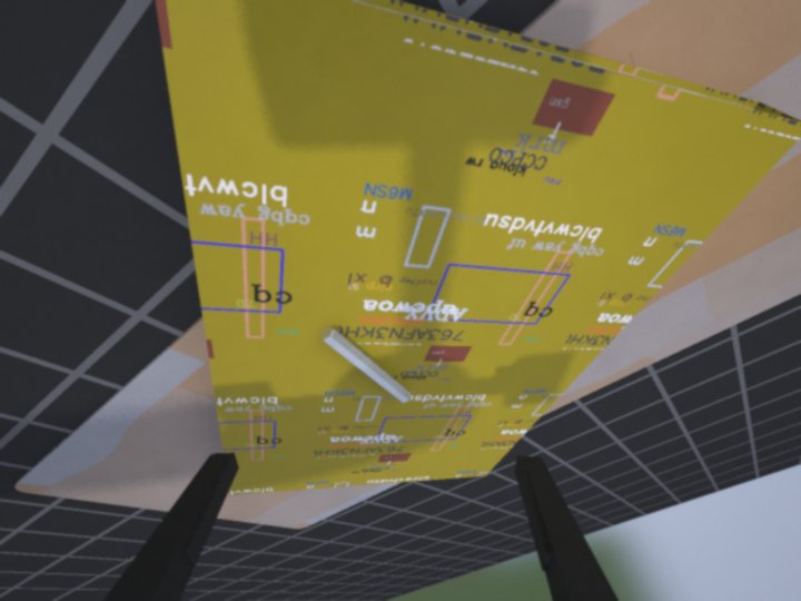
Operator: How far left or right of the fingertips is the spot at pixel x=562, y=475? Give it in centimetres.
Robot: From here, 15.7cm to the right.
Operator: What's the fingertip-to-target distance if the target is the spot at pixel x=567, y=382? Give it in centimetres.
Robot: It measures 11.4cm.
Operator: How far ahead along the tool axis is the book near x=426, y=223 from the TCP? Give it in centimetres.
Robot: Around 2.3cm forward.
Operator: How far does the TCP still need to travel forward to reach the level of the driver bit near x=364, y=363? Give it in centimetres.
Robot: 3.1cm from the fingertips.
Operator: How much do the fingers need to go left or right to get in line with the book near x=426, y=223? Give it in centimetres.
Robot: I'd say 1.5cm to the right.
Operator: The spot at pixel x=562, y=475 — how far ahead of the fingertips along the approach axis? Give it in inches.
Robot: It's 6.3in.
